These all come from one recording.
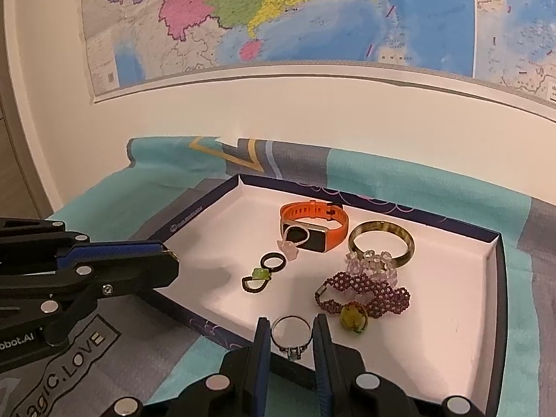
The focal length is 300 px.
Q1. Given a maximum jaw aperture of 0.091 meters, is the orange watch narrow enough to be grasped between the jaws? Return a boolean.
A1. True

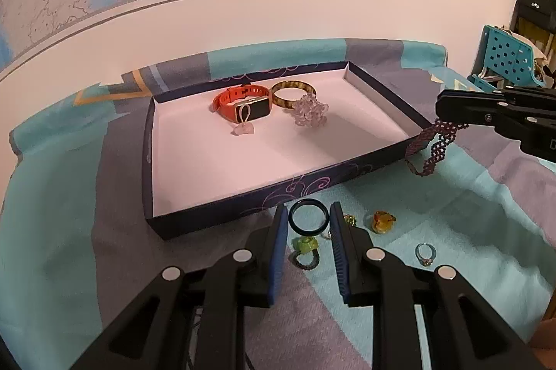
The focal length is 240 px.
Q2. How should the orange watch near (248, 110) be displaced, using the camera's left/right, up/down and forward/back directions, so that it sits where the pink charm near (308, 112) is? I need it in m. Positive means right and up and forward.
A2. 0.067, -0.001, 0.015

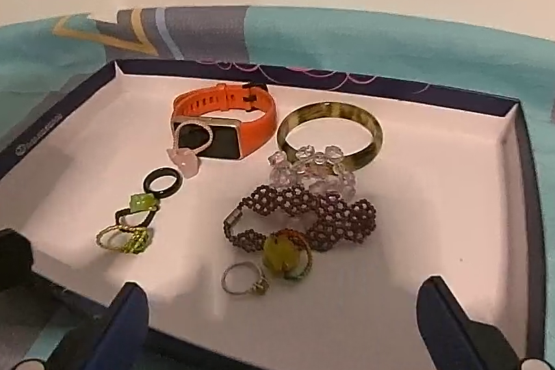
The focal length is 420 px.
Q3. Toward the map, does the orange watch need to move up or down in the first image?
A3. up

